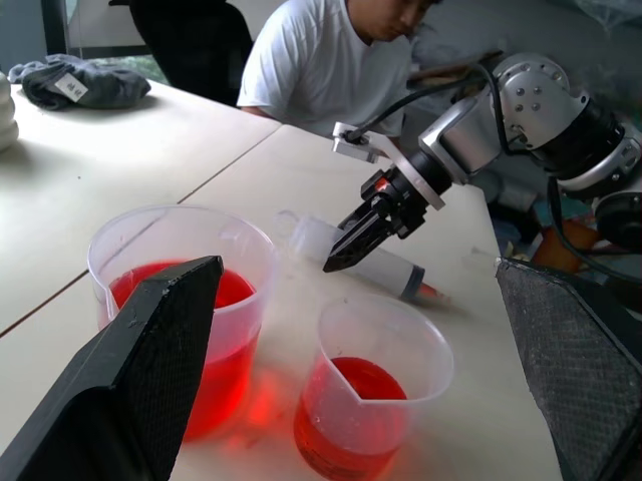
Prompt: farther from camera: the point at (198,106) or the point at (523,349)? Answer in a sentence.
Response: Of the point at (198,106) and the point at (523,349), the one sitting further away is the point at (198,106).

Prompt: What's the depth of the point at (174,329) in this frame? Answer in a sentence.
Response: In this image, the depth of the point at (174,329) is roughly 7.3 centimetres.

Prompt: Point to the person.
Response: (331,61)

